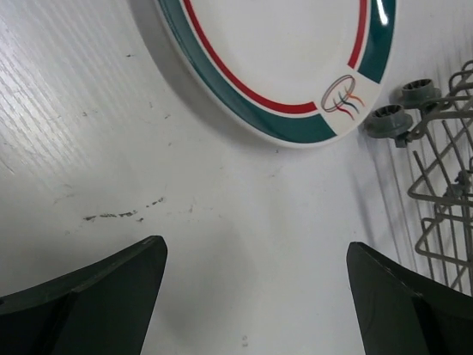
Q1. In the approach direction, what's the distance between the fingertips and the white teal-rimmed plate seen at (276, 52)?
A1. 13.2cm.

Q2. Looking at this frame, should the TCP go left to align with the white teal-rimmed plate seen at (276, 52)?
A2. No.

